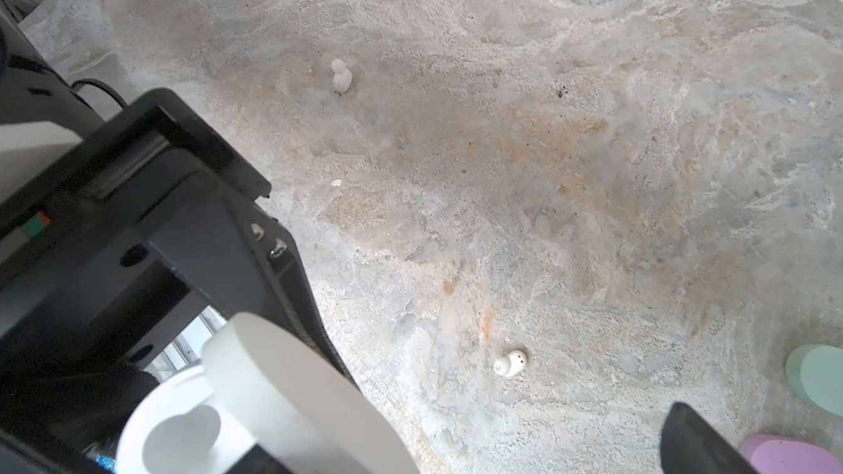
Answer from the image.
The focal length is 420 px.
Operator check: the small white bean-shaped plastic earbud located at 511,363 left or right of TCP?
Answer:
Right
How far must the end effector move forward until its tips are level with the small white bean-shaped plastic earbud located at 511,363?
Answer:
167 millimeters
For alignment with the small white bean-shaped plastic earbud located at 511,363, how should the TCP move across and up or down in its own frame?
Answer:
Right 25 millimeters; down 166 millimeters
